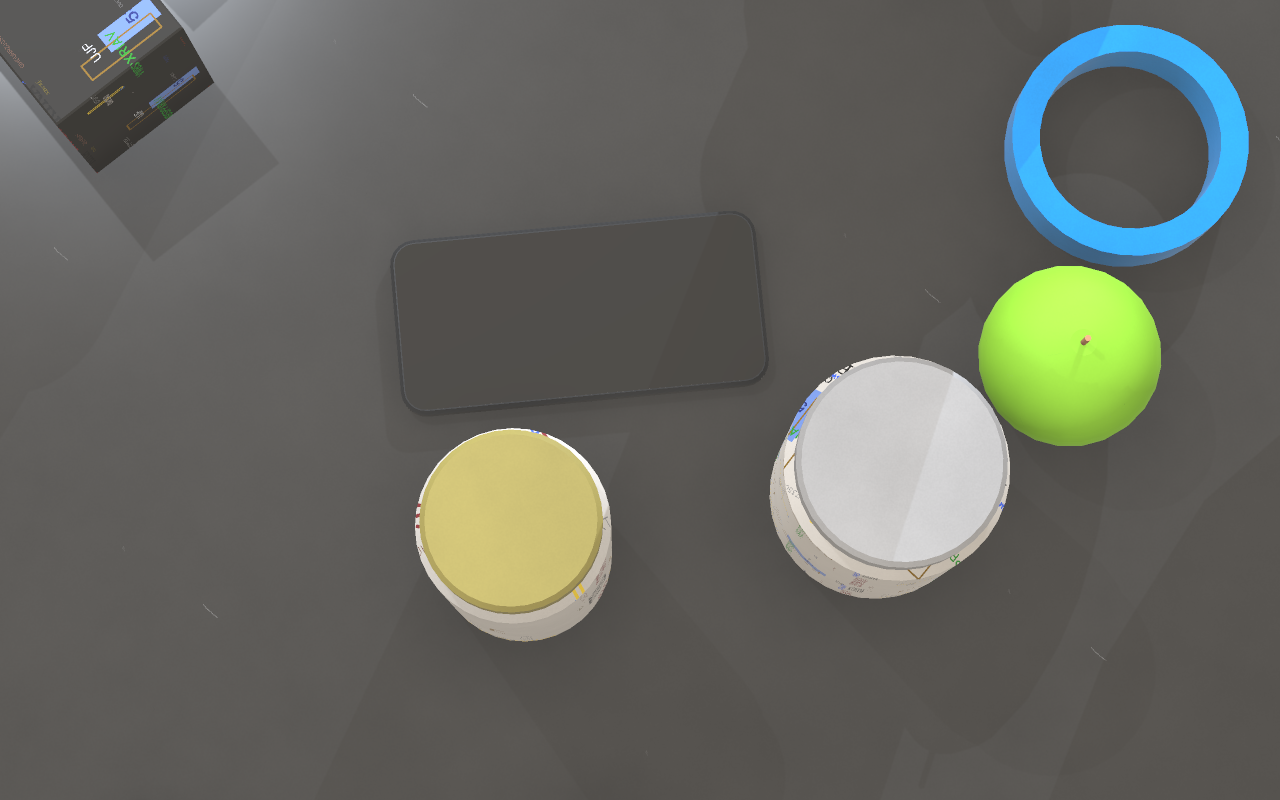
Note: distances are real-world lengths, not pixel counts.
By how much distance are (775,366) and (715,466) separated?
4.9 cm

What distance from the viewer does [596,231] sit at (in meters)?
1.129

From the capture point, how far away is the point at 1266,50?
1.151 m

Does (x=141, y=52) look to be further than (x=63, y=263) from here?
No

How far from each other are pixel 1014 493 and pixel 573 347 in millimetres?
194

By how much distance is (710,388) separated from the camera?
1.122 m

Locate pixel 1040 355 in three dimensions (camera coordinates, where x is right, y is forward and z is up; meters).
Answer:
(0.159, 1.066, 0.018)

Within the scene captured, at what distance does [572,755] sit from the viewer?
110.6 centimetres

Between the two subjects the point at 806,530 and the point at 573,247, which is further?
the point at 573,247

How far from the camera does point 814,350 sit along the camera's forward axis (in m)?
1.131

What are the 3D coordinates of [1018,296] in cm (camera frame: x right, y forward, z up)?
(15.3, 108.1, 4.2)

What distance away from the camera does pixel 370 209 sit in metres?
1.138

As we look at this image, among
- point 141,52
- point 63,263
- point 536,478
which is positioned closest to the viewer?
point 536,478

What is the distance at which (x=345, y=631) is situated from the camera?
111.3 cm

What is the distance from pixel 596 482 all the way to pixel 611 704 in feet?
0.493

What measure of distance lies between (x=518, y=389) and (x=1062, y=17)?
284mm

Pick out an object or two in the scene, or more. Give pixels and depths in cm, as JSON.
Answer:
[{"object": "jar", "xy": [889, 477], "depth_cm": 100.0}]

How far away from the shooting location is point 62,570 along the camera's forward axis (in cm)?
111.5
